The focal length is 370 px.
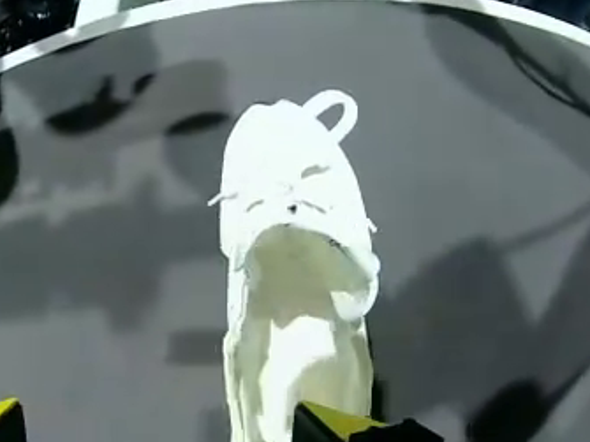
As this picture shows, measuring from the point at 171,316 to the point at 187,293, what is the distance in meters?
0.023

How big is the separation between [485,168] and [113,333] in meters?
0.365

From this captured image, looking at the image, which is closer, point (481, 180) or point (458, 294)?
point (458, 294)

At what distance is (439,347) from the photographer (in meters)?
0.273

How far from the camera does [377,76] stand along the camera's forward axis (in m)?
0.343

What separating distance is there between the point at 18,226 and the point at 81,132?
0.388 feet

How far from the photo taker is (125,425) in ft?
0.822

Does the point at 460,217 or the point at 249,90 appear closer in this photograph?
the point at 460,217

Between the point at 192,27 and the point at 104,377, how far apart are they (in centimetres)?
37.0

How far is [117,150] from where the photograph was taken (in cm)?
32.1

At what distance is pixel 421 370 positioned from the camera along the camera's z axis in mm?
268

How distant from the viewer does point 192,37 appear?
0.361m

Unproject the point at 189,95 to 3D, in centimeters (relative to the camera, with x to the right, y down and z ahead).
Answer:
(-9.4, -12.3, 33.7)

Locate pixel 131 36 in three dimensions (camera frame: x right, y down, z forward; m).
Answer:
(-0.170, -0.223, 0.367)

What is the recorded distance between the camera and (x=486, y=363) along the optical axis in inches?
10.62

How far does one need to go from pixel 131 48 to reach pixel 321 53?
206mm

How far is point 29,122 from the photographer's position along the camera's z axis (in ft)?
1.106

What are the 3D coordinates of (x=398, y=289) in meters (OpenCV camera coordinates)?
(0.084, 0.050, 0.286)

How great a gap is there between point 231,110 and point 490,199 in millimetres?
249

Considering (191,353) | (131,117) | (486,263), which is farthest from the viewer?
(131,117)

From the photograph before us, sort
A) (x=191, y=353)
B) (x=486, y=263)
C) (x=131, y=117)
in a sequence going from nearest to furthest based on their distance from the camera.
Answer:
1. (x=191, y=353)
2. (x=486, y=263)
3. (x=131, y=117)

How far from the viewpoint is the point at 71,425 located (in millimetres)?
247
